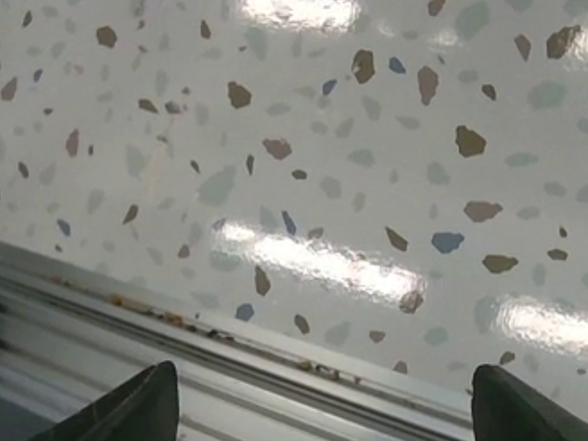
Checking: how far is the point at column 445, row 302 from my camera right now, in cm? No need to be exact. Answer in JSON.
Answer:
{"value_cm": 40}
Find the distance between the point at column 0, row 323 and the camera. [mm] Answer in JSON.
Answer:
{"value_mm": 577}
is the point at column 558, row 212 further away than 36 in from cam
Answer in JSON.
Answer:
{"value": false}
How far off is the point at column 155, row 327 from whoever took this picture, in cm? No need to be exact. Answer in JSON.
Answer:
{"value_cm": 51}
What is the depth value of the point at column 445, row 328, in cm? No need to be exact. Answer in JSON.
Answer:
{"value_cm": 40}
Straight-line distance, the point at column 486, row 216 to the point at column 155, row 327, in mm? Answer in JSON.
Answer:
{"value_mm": 249}
